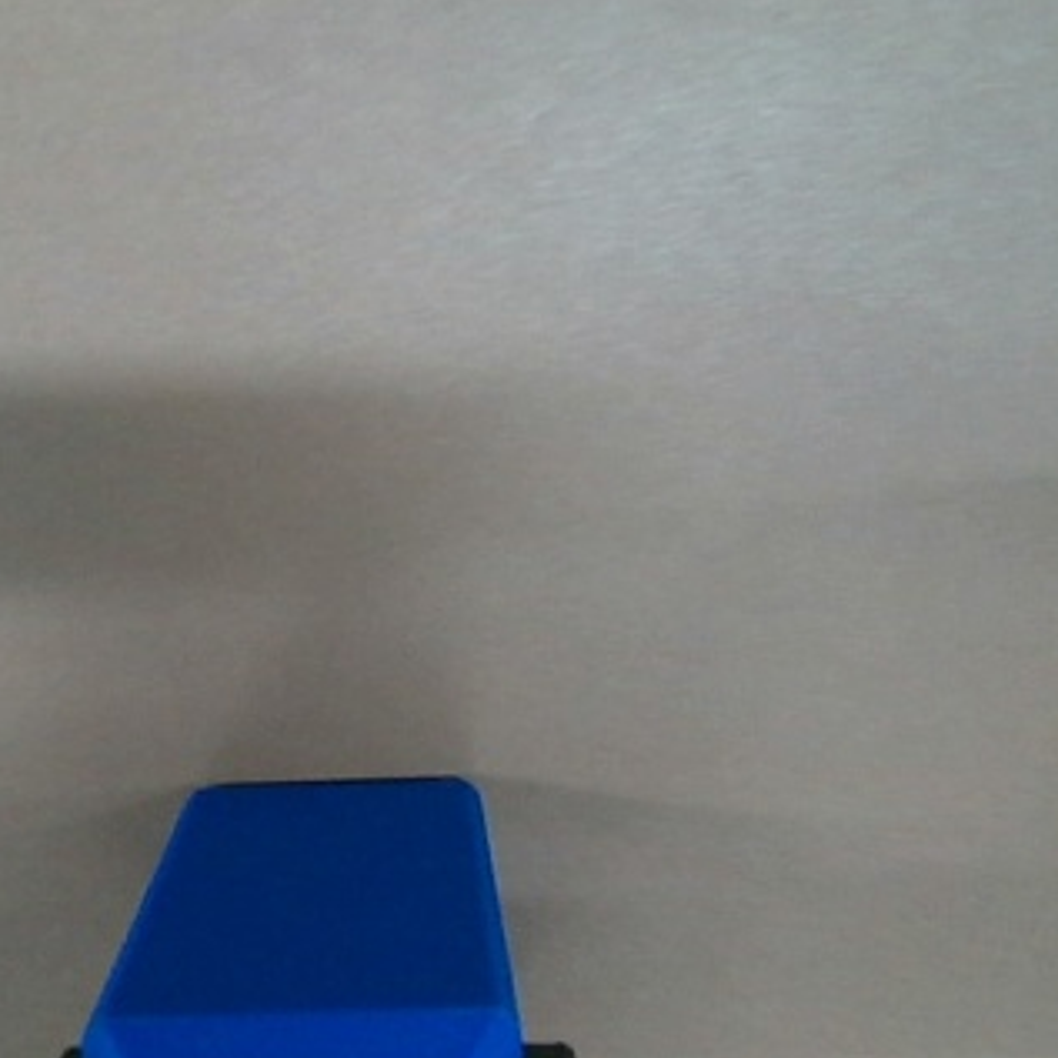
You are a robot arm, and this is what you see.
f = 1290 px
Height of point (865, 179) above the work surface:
0 cm
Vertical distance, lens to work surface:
19 cm
